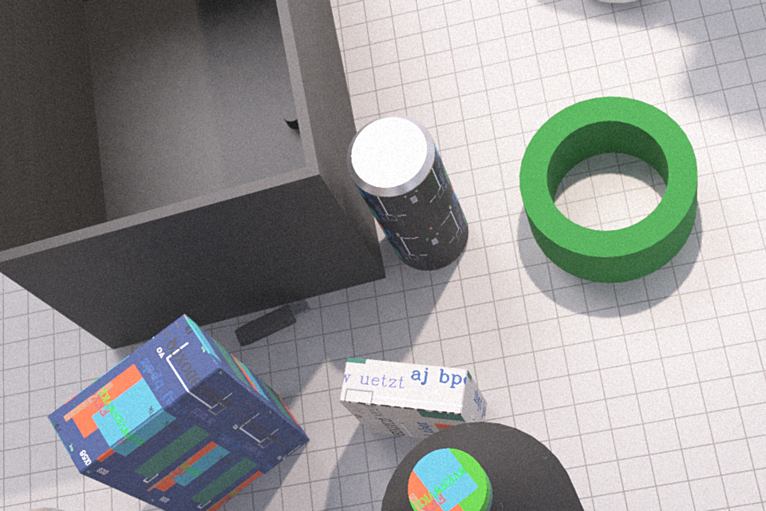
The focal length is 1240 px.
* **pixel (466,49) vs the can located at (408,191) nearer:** the can located at (408,191)
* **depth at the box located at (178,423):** 67.4 cm
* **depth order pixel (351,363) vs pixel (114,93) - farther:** pixel (114,93)
